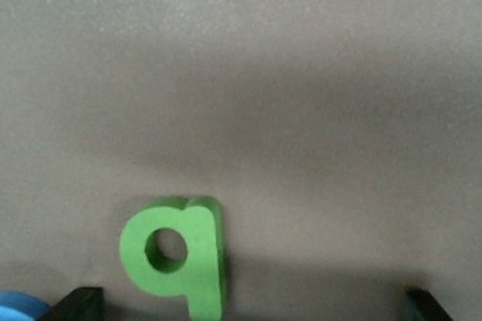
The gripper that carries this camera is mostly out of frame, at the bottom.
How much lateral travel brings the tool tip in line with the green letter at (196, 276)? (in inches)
Left: 0.4 in
